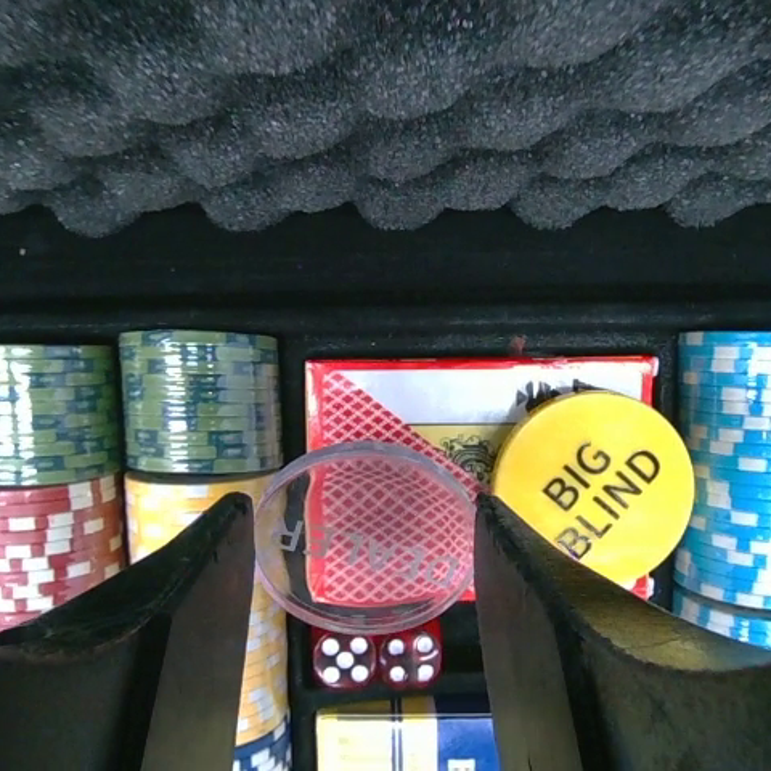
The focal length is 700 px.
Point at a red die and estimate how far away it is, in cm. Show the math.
Location: (341, 651)
Edge pixels: (312, 658), (376, 658)
Span in the image = 376 - 312 = 64 px
Physical span ~ 1.7 cm
Distance = focal length * physical span / span in the image = 700 * 1.7 / 64 = 18.6 cm
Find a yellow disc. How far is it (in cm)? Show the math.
Location: (591, 481)
Edge pixels: (529, 416), (680, 539)
Span in the image = sqrt((680 - 529)**2 + (539 - 416)**2) = 195 px
Physical span ~ 4.9 cm
Distance = focal length * physical span / span in the image = 700 * 4.9 / 195 = 17.6 cm
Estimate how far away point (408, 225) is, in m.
0.161
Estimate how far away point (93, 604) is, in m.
0.081
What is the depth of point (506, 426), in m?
0.181
